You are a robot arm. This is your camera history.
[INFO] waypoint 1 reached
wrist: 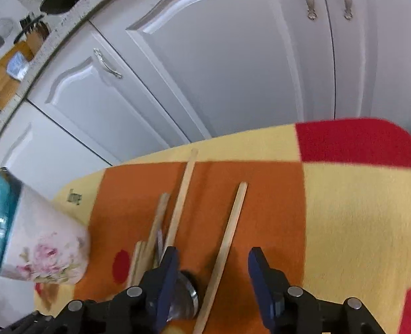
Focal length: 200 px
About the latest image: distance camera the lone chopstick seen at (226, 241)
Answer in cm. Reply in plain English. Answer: From where the picture was taken, the lone chopstick seen at (226, 241) is about 14.6 centimeters away.
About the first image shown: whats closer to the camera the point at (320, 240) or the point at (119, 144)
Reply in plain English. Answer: Looking at the point at (320, 240) and the point at (119, 144), the camera sits closer to the point at (320, 240).
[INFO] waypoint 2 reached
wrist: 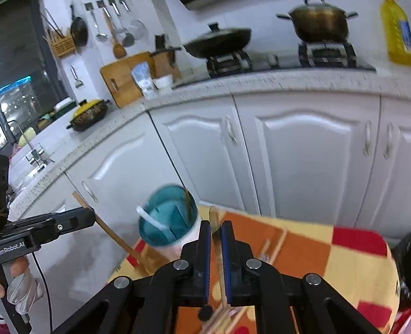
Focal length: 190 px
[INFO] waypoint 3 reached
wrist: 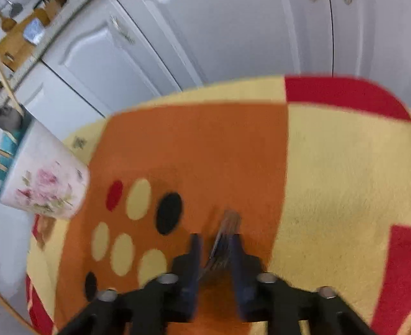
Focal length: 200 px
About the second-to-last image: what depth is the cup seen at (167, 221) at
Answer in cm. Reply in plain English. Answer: The cup seen at (167, 221) has a depth from the camera of 38.8 centimeters.
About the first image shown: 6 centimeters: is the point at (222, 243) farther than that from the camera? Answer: Yep.
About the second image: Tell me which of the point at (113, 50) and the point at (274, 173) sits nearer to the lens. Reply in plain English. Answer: Looking at the point at (113, 50) and the point at (274, 173), the camera sits closer to the point at (274, 173).
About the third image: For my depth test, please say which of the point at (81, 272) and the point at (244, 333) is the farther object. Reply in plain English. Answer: Comparing how far the point at (81, 272) and the point at (244, 333) are from the camera, the farther is the point at (81, 272).
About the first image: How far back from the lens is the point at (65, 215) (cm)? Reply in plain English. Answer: The distance from the camera to the point at (65, 215) comes out to 20.7 centimeters.
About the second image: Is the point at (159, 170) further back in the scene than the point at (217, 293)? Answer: Yep.
